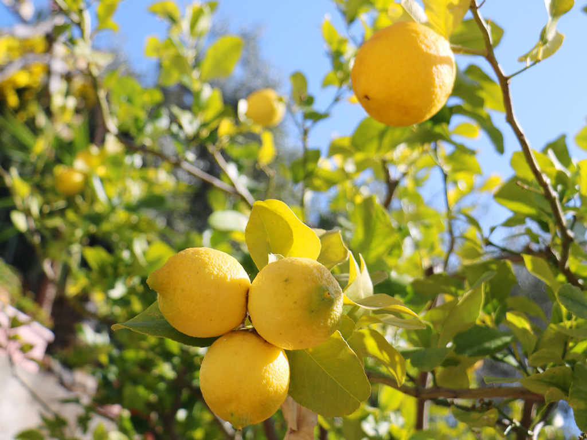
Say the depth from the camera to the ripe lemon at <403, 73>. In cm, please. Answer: 41.8 cm
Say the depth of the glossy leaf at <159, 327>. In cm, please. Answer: 36.1 cm
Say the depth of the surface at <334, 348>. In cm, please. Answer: 35.3 cm
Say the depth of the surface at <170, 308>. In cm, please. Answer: 33.7 cm
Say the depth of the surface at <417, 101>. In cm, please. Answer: 42.0 cm
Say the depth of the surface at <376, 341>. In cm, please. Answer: 39.1 cm
